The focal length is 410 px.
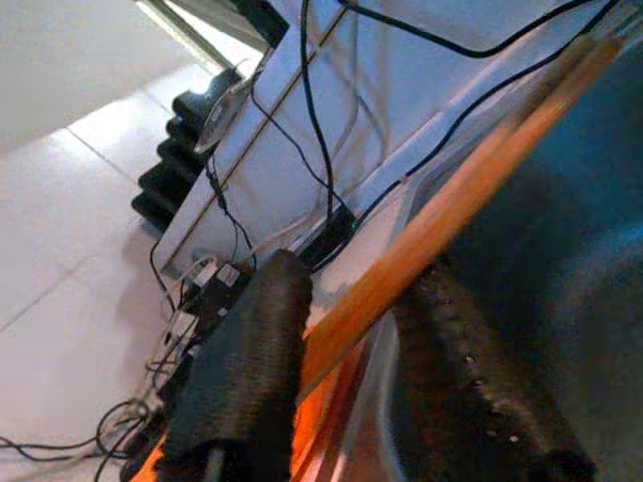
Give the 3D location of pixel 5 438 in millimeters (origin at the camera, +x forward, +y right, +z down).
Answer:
(648, -505, 325)

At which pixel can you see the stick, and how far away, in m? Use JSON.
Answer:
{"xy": [442, 215], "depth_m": 0.089}

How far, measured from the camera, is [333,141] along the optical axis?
1.779 ft

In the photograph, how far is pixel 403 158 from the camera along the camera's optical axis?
20.93 inches

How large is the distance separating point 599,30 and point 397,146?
0.778 ft

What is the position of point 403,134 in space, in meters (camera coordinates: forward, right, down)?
(0.521, 0.105, -0.131)

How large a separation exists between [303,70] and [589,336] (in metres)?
0.384

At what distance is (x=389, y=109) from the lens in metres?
0.502

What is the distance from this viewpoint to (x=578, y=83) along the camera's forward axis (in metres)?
0.106

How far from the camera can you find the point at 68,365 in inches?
29.26

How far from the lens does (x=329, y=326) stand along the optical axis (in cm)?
9.0

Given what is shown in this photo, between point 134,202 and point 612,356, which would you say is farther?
point 134,202

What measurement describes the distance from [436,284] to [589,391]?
0.342 m

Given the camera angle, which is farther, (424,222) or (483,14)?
(483,14)

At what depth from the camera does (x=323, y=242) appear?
0.602 m

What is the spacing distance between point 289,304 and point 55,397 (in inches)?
32.69

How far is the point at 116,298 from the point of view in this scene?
2.759 ft

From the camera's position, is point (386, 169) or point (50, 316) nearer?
point (386, 169)
